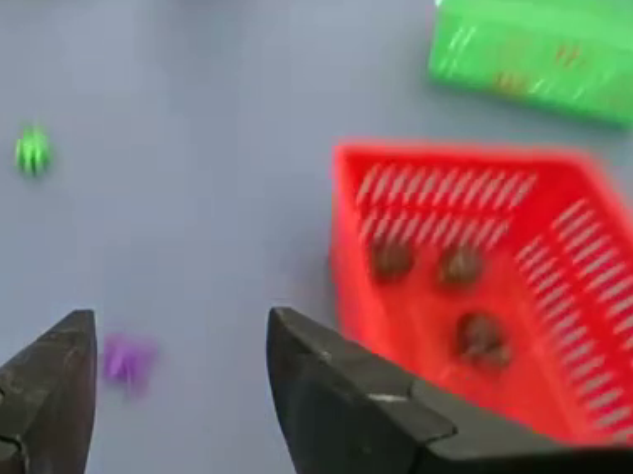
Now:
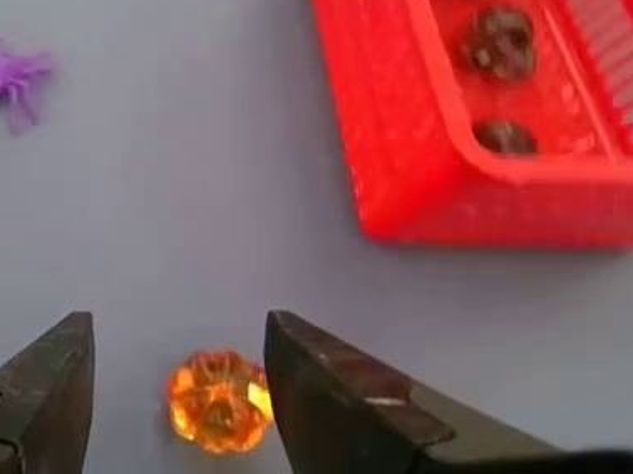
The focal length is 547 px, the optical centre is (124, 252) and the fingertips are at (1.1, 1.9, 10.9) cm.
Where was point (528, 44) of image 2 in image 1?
[500, 348]
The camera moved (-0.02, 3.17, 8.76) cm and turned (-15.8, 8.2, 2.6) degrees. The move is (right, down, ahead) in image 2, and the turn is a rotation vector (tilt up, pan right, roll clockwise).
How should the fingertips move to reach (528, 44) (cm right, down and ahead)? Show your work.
In image 1: (500, 348)
Lens distortion: small
With the camera's turn undone = (500, 348) rotated by (15.8, -8.2, -2.6) degrees = (393, 180)
Shift in y = 180 − 44 = 136 px
Pixels from centre = 180 − 252 = -72 px
Depth = (focal length × move down − pixels from centre × move ahead) ÷ shift = (547 × 3.17 − (-72) × 8.76) ÷ 136 = (1733.99 − (-630.72)) ÷ 136 = 2364.71 ÷ 136 = 17.4 cm
Right of the camera ≈ 13.0 cm
Down from the camera ≈ -6.7 cm
Offset = (right, down, depth) − fingertips = (13.0, -6.7, 17.4) − (1.1, 1.9, 10.9) = (11.9, -8.6, 6.5) cm
Is that point where the fingertips would close? no
